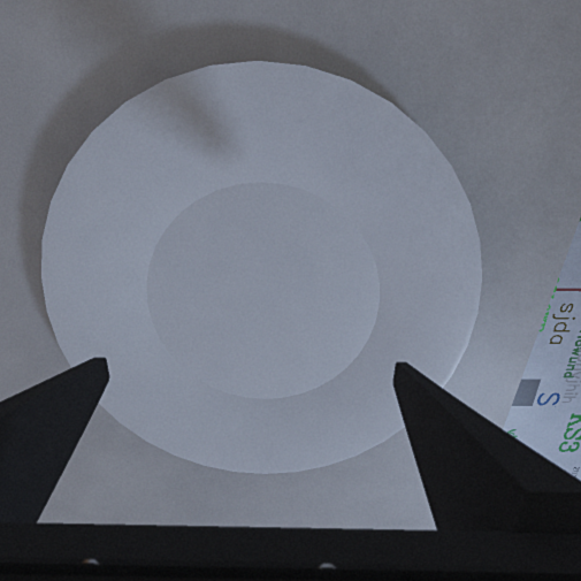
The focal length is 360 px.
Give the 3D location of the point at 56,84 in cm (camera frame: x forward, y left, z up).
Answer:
(15.5, 10.2, 9.0)

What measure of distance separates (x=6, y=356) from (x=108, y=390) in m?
0.07

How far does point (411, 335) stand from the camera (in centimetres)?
19.0

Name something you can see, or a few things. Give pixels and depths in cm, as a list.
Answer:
- plate (260,265): 18.2 cm

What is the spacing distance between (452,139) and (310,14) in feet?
0.27

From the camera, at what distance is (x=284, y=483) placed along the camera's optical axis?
9.47 inches

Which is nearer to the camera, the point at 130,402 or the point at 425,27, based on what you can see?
the point at 425,27

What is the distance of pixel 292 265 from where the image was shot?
18.2 centimetres

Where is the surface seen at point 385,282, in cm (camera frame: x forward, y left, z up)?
(18.5, -4.9, 0.4)

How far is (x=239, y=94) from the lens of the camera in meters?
0.14

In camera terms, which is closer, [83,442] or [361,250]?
[361,250]

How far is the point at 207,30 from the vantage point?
14.9 cm

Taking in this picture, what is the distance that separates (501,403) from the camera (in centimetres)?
22.0

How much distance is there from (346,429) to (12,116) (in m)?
0.23

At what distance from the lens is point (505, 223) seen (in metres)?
0.18

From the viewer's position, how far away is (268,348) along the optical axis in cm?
19.9

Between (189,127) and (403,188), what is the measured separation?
9.6cm

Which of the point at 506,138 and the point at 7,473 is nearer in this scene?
the point at 7,473
